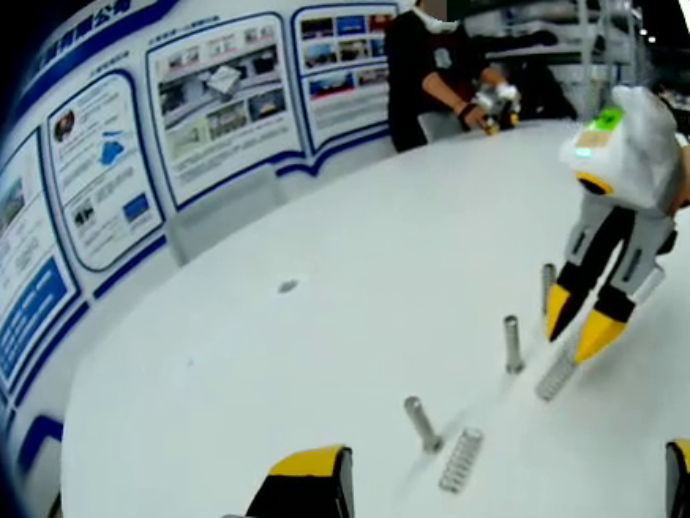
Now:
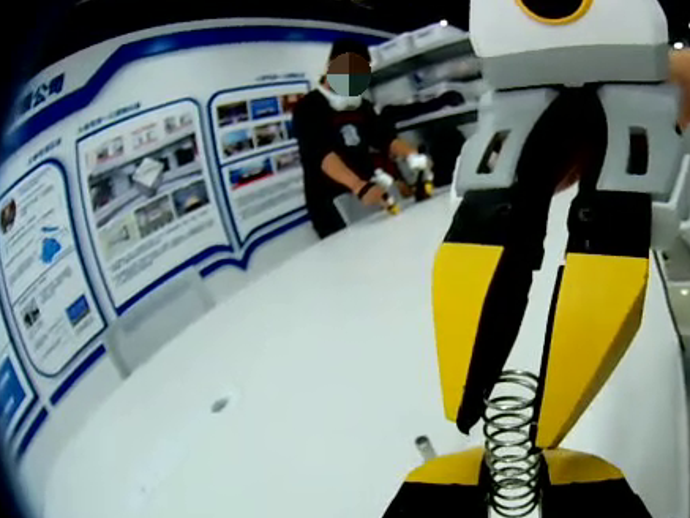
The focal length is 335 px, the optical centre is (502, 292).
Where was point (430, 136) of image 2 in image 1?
[517, 71]
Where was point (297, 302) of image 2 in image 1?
[378, 202]
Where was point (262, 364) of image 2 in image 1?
[339, 251]
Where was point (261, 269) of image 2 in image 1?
[334, 175]
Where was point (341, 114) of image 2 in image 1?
[436, 37]
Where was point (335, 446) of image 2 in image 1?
[410, 325]
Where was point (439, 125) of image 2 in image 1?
[529, 61]
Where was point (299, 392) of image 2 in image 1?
[376, 277]
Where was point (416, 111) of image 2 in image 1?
[506, 45]
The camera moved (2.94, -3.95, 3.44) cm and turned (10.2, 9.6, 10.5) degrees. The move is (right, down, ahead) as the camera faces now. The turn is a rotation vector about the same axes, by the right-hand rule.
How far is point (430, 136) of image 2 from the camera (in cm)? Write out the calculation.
Match in image 1: (517, 71)
Lens distortion: too large to triangulate
Depth by eye ≈ 230.8 cm
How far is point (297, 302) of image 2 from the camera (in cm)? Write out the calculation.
Match in image 1: (378, 202)
Lens distortion: too large to triangulate
Depth by eye ≈ 66.5 cm
